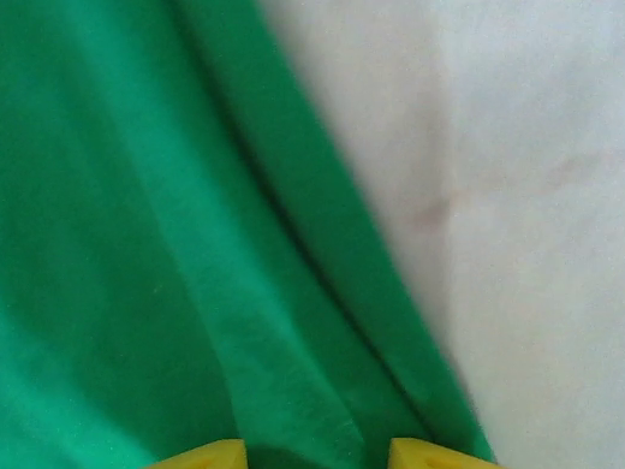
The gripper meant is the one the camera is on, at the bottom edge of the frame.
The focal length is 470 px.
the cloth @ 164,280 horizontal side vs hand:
left
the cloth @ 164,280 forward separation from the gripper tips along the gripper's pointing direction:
1 cm
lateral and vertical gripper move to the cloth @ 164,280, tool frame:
left by 3 cm, up by 3 cm
